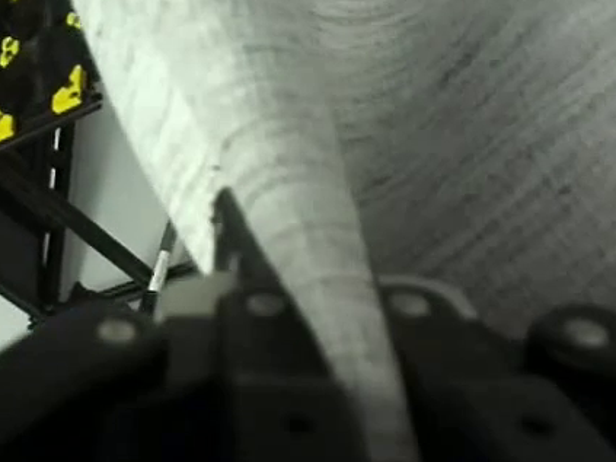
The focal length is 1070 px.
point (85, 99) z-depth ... 1.229 metres
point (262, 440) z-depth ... 0.099 metres
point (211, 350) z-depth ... 0.128 metres
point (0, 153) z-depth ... 1.289 metres
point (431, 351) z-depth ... 0.125 metres
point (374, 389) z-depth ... 0.122 metres
